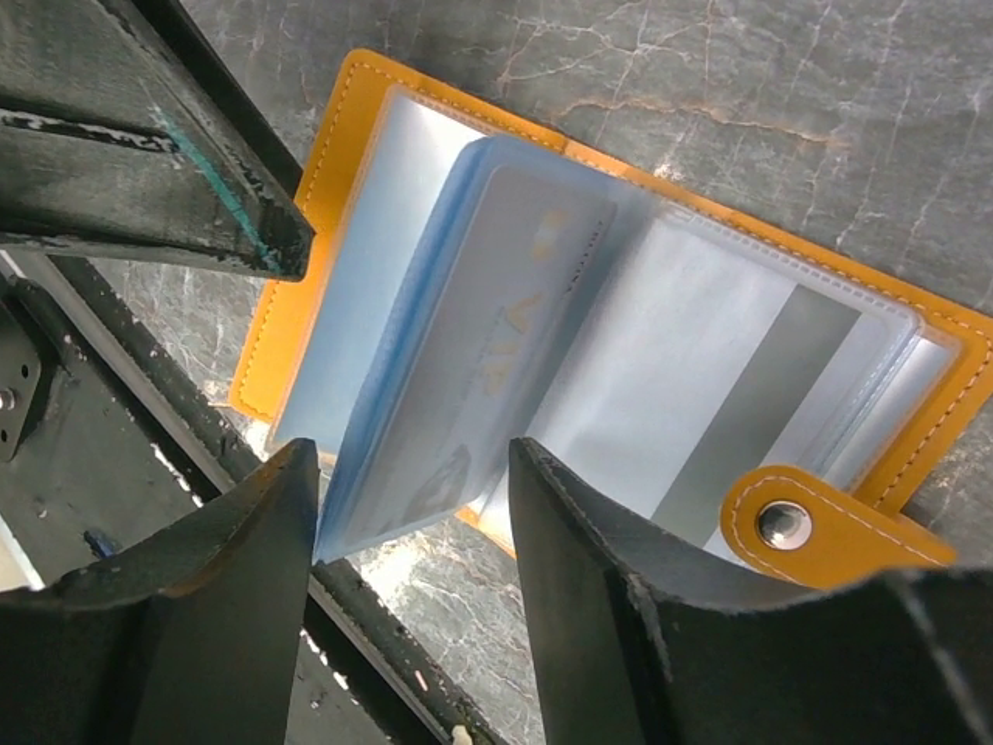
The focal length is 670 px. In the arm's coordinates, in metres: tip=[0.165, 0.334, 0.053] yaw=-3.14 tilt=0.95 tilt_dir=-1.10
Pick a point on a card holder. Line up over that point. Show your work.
Card holder: pixel (958, 353)
Where the gripper would land: (413, 452)
Gap right in the image ≈ 0.100 m
Gap up in the image ≈ 0.023 m
Image right, in the arm's axes = (cos(yaw), sin(yaw)) = (cos(-3.14), sin(-3.14)) = (-1.000, -0.002)
Image up, in the arm's axes = (-sin(yaw), cos(yaw)) = (0.002, -1.000)
Move = gap right × image right + gap up × image up = 0.100 × (-1.000, -0.002) + 0.023 × (0.002, -1.000) = (-0.100, -0.023) m
Target = tip + move = (0.165, 0.334) + (-0.100, -0.023) = (0.065, 0.311) m
Distance to move = √((-0.100)² + (-0.023)²) = 0.103 m
Lined up to begin with (within 0.02 m)? 0.103 ≥ 0.02, so no
